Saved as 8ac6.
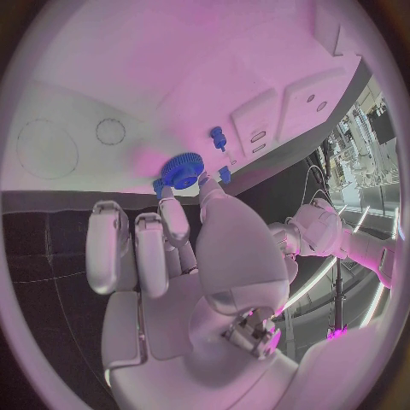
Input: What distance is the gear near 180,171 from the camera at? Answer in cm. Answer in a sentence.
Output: The gear near 180,171 is at a depth of 14.4 centimetres.
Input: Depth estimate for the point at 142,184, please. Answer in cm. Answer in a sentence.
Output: In this image, the depth of the point at 142,184 is roughly 16.3 centimetres.
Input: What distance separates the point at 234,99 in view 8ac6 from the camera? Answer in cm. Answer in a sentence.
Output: Judging by eye, the point at 234,99 in view 8ac6 is 8.5 centimetres from the camera.
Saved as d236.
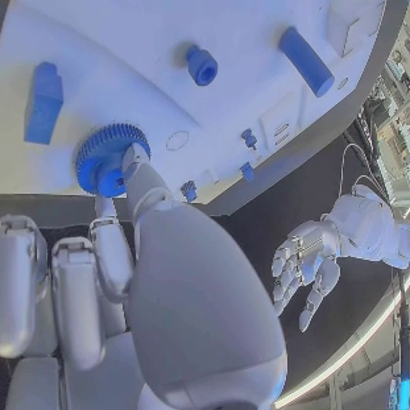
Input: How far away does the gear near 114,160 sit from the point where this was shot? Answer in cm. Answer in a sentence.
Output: The gear near 114,160 has a depth from the camera of 11.1 centimetres.
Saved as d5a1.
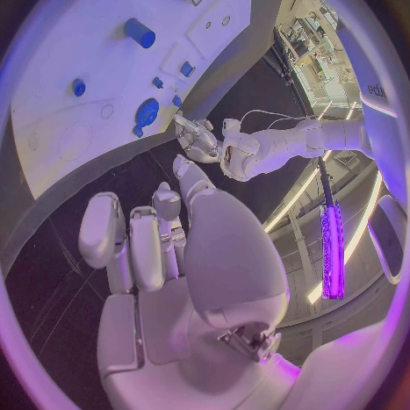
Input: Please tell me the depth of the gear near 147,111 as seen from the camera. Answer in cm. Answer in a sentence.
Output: The distance between the lens and the gear near 147,111 is 20.5 centimetres.
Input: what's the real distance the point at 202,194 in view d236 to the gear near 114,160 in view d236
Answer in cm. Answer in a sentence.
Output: The distance separating the point at 202,194 in view d236 and the gear near 114,160 in view d236 is roughly 24.7 centimetres.
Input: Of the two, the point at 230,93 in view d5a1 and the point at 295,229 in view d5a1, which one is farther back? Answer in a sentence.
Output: From the camera's viewpoint, the farther of the point at 230,93 in view d5a1 and the point at 295,229 in view d5a1 is the point at 295,229 in view d5a1.
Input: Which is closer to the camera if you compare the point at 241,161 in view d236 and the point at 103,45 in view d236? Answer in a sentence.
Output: Comparing the point at 241,161 in view d236 and the point at 103,45 in view d236, the smaller distance from the camera belongs to the point at 103,45 in view d236.
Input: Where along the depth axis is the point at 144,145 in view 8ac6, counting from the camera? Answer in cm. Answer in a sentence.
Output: Looking through the camera, the point at 144,145 in view 8ac6 is about 9.8 centimetres away.
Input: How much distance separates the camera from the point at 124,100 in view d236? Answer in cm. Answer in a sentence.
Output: The camera depth at the point at 124,100 in view d236 is 9.7 centimetres.
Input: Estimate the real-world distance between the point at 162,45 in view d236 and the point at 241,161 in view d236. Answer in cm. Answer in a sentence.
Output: The segment joining the point at 162,45 in view d236 and the point at 241,161 in view d236 has a length of 25.0 centimetres.
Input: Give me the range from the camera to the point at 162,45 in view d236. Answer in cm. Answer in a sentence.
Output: The distance from the camera to the point at 162,45 in view d236 is 7.1 centimetres.
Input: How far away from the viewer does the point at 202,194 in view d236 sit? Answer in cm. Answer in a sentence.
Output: The image puts the point at 202,194 in view d236 at a depth of 35.1 centimetres.
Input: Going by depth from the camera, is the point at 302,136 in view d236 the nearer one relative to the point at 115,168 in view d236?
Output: No
